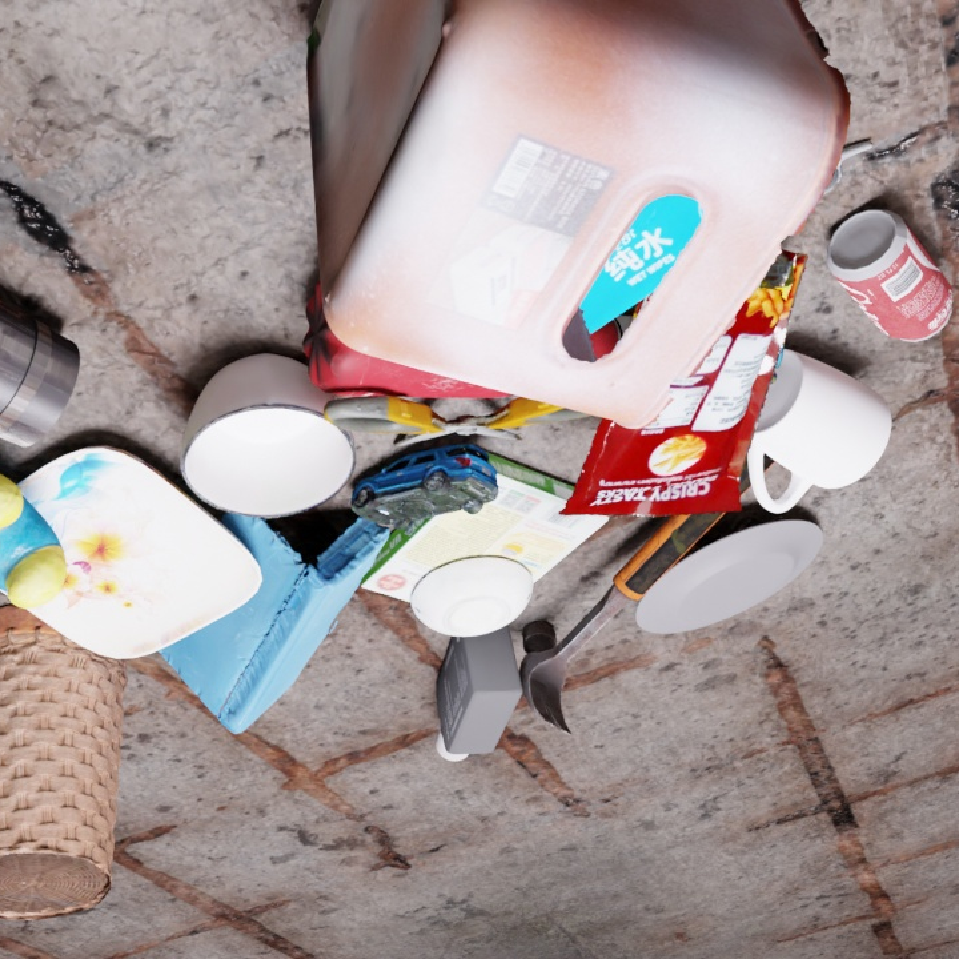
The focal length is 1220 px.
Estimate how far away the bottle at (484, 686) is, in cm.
113.9
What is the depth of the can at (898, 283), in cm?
81.4
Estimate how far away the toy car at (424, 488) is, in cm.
91.2
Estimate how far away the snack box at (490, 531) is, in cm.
99.6
